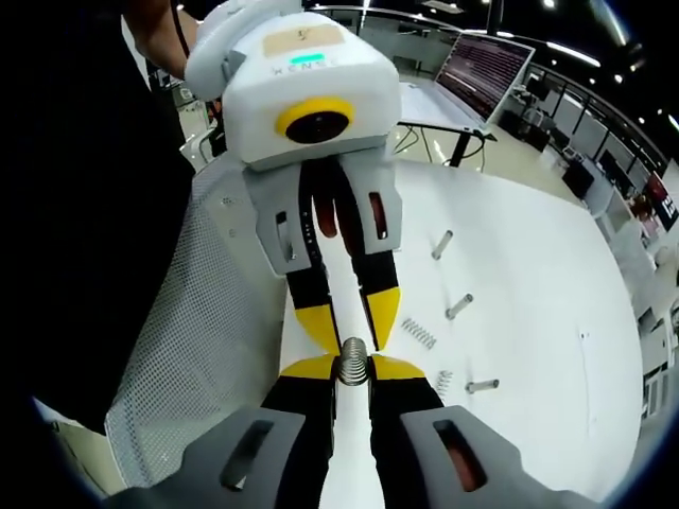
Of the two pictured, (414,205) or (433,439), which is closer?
(433,439)

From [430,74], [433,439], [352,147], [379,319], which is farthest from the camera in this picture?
[430,74]

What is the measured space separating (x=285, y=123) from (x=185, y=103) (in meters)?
5.475

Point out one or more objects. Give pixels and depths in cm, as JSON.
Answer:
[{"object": "pins", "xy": [459, 308], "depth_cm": 25.8}]

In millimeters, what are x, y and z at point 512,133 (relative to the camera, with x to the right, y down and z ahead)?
(3253, -2494, 3013)

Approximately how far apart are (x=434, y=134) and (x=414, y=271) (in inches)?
110.16

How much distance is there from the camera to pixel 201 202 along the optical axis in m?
0.197

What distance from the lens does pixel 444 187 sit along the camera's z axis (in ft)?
1.506

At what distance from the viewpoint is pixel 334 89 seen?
55 mm

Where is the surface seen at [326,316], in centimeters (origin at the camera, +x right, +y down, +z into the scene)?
(-1.3, 3.4, 13.1)

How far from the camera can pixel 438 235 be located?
1.221 feet

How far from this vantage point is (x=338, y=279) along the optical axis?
31.4cm

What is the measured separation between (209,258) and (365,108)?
219 millimetres

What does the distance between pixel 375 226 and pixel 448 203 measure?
37.3 centimetres

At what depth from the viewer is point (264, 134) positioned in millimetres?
70

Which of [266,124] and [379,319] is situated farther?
[379,319]

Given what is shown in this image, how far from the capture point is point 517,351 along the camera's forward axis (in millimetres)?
255

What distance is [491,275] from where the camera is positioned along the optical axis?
0.332m
